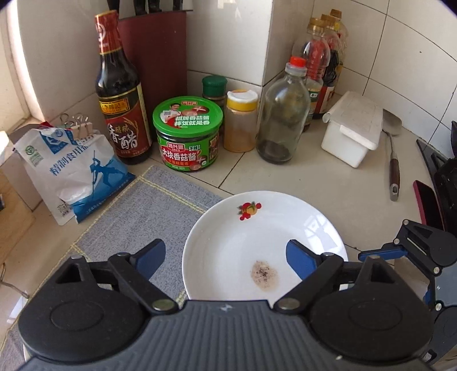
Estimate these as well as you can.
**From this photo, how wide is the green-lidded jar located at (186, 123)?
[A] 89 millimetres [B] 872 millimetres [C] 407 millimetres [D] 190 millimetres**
[A]

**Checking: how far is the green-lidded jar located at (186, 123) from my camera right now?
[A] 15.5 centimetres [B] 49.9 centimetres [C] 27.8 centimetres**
[C]

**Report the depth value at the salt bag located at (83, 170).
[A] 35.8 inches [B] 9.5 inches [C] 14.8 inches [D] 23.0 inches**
[B]

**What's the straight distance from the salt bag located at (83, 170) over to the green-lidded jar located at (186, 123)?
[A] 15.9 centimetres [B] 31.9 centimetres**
[A]

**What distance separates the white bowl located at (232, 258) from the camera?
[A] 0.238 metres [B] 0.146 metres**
[A]

